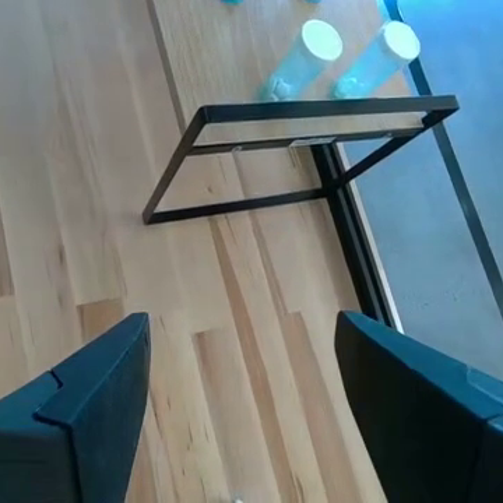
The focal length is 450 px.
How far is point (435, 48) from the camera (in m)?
1.948
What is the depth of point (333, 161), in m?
0.476
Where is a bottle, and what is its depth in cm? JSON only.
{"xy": [391, 49], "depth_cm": 27.0}
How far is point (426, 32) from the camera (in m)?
1.954
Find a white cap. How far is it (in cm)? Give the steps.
Location: (320, 39)
Opposite edges: (302, 31), (342, 51)
Apparent span = √((342 − 302)² + (51 − 31)²) = 45 px
Real span ≈ 2.5 cm
Distance = focal length × real span ÷ apparent span = 450 × 2.5 ÷ 45 = 25.0 cm
